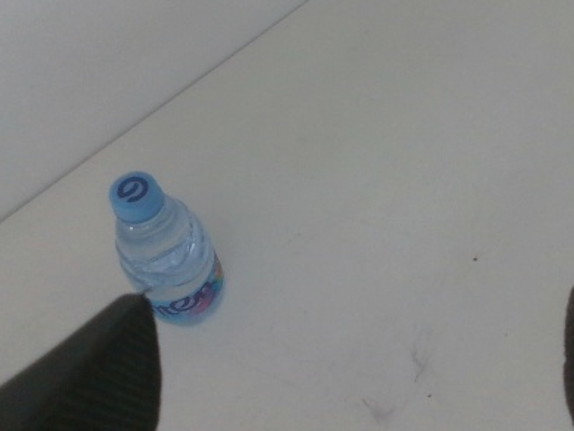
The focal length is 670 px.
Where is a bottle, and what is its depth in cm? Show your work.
Pixel: (170, 263)
Edges: (124, 272), (198, 223)
Size in pixels = sqrt((198 - 124)^2 + (272 - 223)^2) = 89 px
Physical size: about 6.2 cm
Depth = focal length * physical size / size in pixels = 670 * 6.2 / 89 = 46.7 cm
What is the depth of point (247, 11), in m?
0.712
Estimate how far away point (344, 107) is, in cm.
68.1
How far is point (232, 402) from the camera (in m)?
0.518
